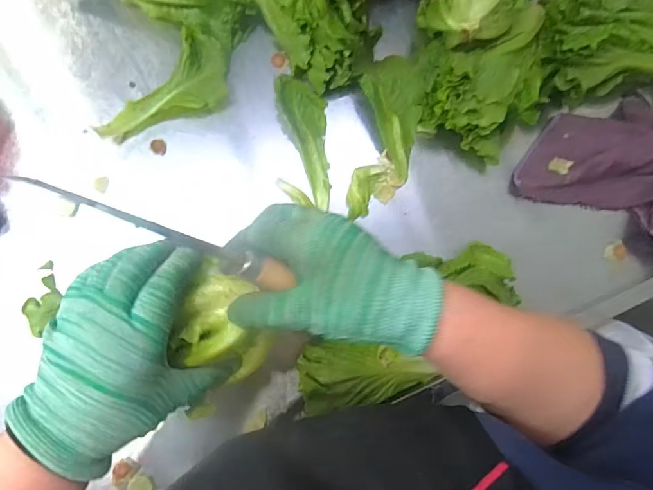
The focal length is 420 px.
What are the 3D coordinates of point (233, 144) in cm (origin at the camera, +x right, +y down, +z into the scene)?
(-10.9, -11.8, 49.7)

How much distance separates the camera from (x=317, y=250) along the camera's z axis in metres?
0.232

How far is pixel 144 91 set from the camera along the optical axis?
18.83 inches

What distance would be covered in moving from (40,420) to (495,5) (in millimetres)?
485

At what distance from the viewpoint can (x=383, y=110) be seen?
464 mm

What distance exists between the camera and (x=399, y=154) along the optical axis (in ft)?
1.529

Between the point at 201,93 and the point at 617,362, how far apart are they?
17.43 inches

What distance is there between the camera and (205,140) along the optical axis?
49.0cm

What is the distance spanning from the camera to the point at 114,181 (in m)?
0.464

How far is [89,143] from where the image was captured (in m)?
0.462

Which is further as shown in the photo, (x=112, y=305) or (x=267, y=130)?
(x=267, y=130)

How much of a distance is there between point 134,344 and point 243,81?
1.142ft

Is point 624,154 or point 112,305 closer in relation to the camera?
point 112,305

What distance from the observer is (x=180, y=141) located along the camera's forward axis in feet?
1.582

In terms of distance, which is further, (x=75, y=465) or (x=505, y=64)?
(x=505, y=64)

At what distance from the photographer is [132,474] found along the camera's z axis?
1.367 feet

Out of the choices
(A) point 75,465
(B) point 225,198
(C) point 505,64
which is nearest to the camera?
(A) point 75,465

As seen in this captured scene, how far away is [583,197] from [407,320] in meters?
0.370

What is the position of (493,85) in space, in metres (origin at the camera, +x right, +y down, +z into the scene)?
(0.177, -0.169, 0.449)

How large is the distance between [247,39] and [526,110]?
328mm

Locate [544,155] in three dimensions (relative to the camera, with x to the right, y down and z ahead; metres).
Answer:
(0.251, -0.104, 0.490)

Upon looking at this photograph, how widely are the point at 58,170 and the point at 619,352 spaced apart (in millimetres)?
521

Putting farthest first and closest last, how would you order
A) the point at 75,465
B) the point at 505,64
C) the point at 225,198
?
the point at 225,198 > the point at 505,64 > the point at 75,465
